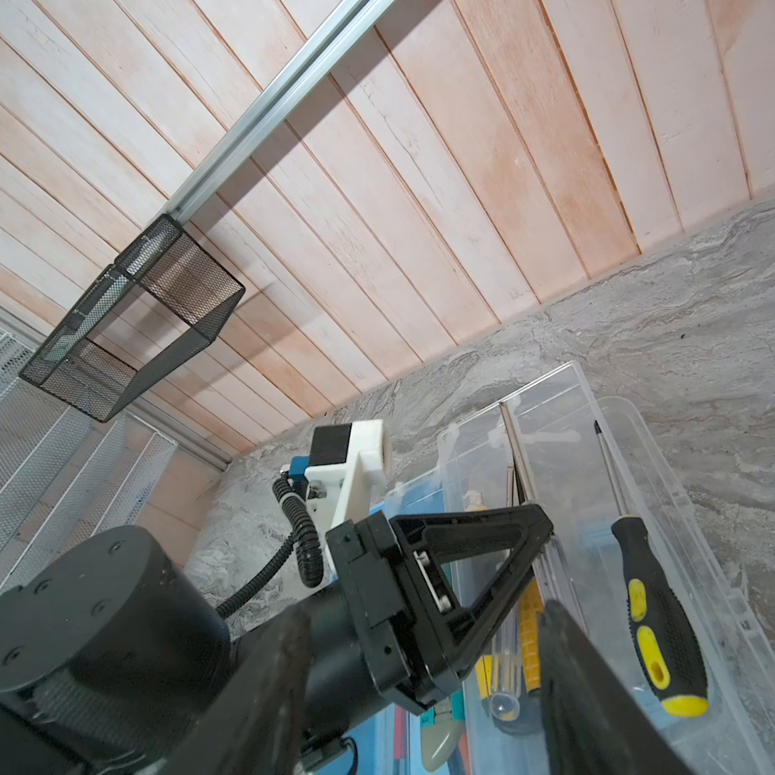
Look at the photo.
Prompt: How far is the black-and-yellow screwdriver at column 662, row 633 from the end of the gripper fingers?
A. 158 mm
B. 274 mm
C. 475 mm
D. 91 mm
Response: A

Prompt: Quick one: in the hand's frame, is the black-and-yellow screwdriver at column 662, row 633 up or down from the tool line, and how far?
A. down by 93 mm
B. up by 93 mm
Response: A

